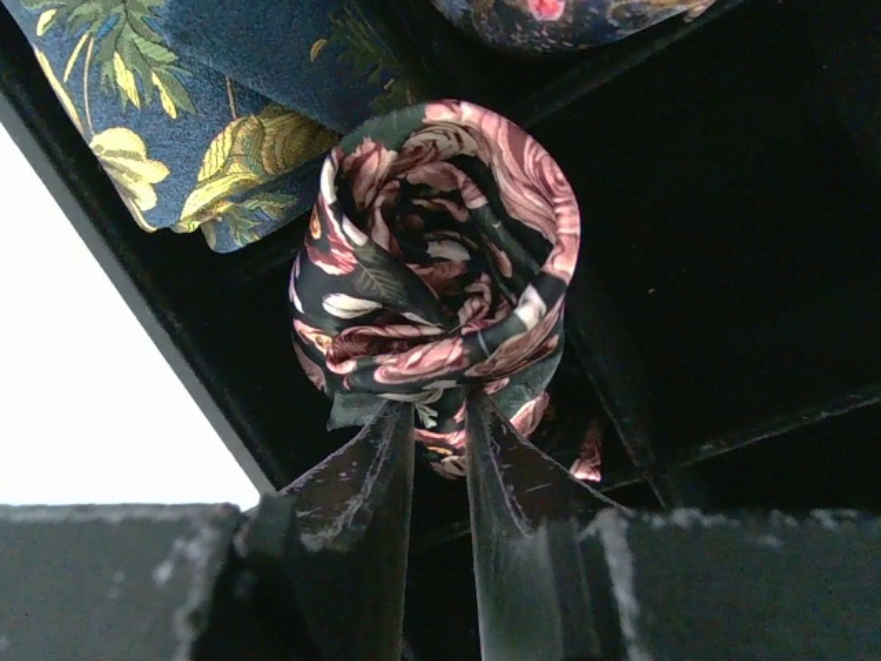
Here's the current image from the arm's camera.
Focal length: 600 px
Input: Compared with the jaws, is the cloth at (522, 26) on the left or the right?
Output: Right!
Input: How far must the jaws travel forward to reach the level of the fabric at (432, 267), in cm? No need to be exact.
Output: Approximately 1 cm.
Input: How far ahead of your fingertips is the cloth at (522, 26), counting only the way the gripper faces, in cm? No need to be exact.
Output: Still 4 cm.
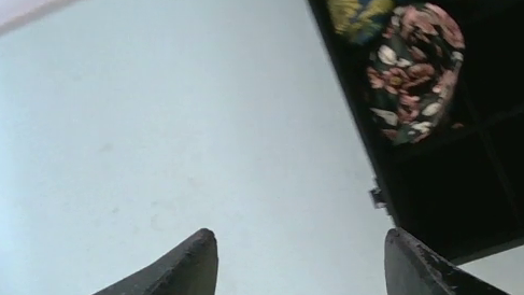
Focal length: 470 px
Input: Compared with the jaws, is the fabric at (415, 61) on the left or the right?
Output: Right!
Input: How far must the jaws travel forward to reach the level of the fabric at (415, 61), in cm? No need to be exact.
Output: Approximately 20 cm.
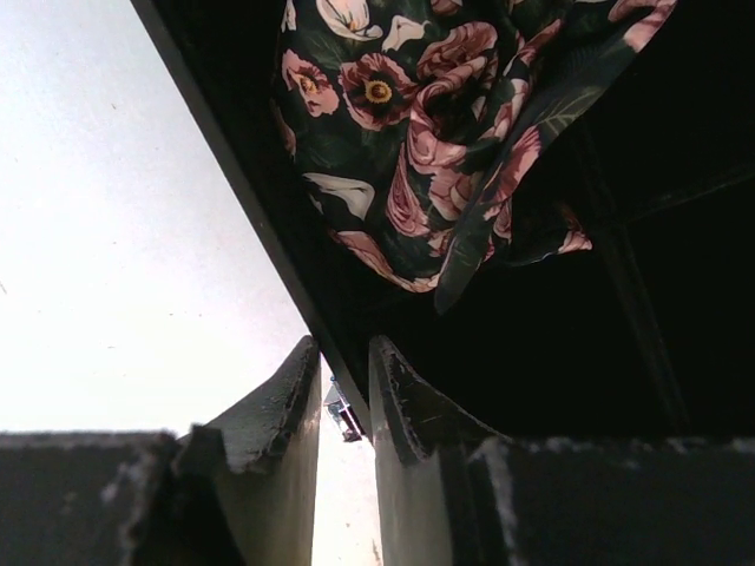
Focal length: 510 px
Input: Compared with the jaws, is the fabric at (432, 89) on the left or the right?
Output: Right!
